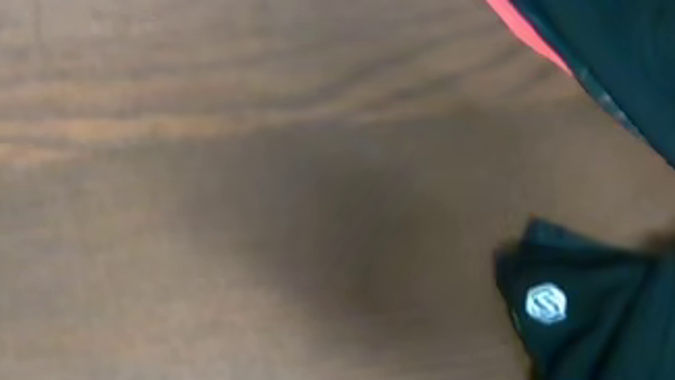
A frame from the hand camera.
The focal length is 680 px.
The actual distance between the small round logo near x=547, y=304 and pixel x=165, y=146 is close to 8.4 inches.
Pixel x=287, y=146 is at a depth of 14.7 inches.
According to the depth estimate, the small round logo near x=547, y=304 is 12.8 inches from the camera.
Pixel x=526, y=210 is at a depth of 14.3 inches.
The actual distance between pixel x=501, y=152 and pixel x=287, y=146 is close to 4.6 inches.
